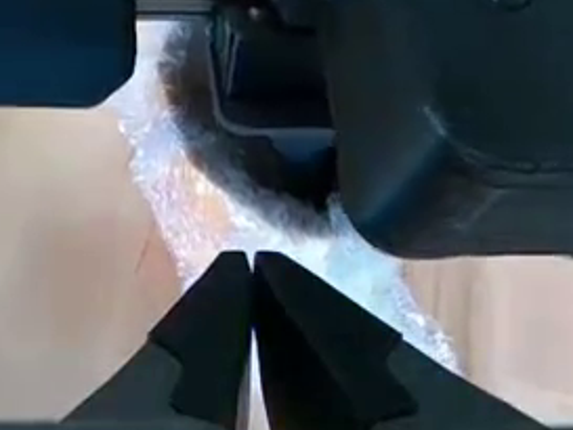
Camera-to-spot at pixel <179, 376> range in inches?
About 2.6 inches.
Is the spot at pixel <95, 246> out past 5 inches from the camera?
Yes.
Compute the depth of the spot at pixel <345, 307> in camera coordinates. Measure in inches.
About 3.4 inches.
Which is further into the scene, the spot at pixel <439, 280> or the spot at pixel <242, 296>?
The spot at pixel <439, 280>.
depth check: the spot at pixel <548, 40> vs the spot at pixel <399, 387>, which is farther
The spot at pixel <548, 40>.
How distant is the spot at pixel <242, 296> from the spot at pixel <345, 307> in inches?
About 0.5 inches.
